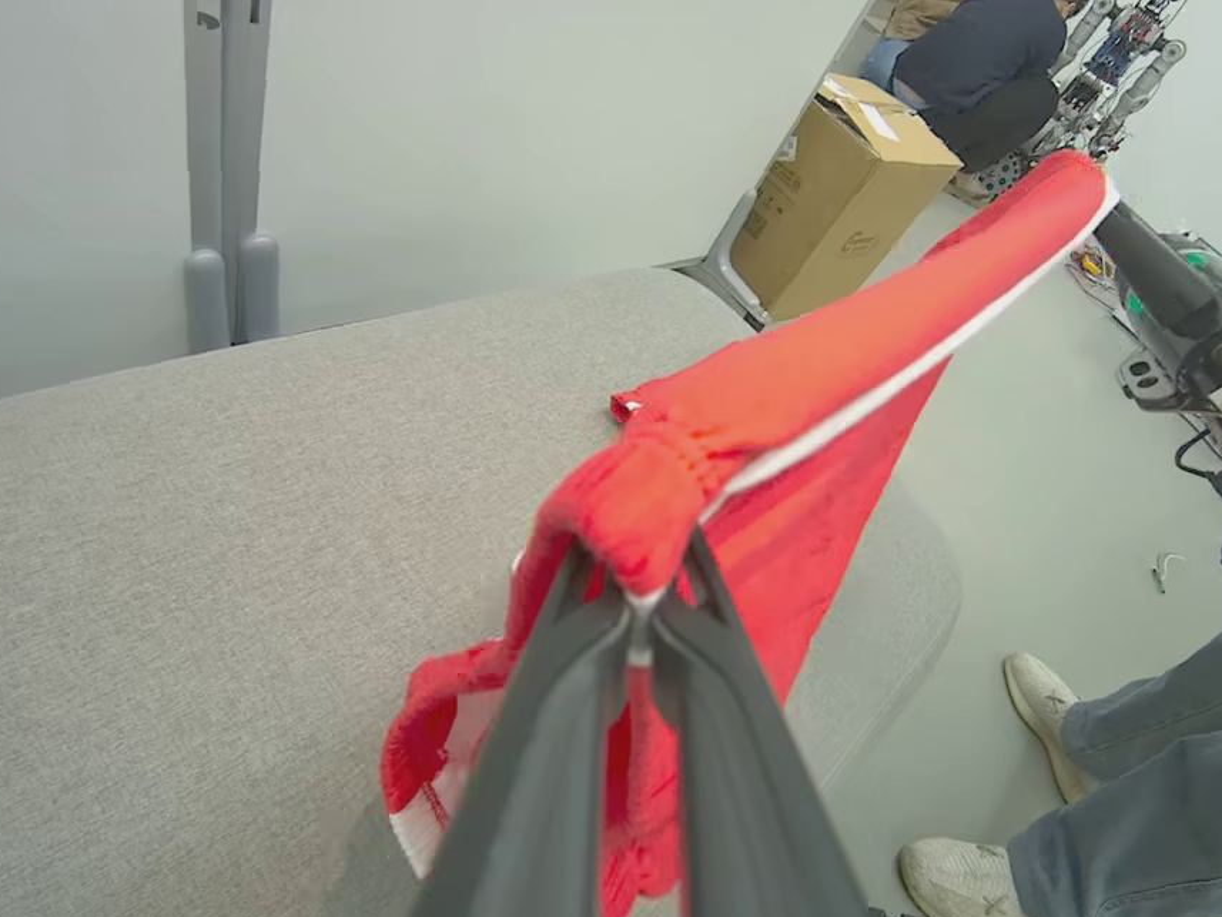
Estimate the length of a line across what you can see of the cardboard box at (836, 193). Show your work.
Actual size ≈ 42.7 cm
Endpoints: (757, 297), (903, 107)
Apparent size = √((903 - 757)² + (297 - 107)²) = 240 px
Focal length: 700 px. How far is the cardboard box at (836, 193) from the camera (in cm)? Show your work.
Distance from the camera = focal length · actual size / apparent size = 700 · 42.7 / 240 = 124.5 cm
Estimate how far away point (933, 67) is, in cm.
204.6
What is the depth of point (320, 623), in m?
0.369
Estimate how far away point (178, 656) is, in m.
0.332
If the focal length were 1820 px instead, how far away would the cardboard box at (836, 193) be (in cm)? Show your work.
Distance from the camera = focal length · actual size / apparent size = 1820 · 42.7 / 240 = 323.8 cm
